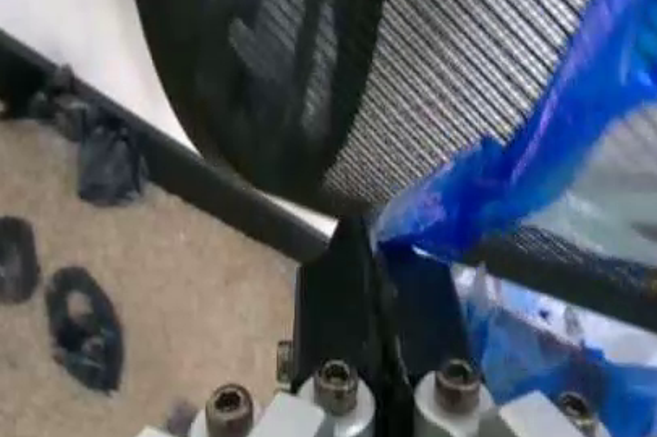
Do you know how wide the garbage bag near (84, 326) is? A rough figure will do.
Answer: 57 millimeters
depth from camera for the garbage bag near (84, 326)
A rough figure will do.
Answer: 432 millimeters
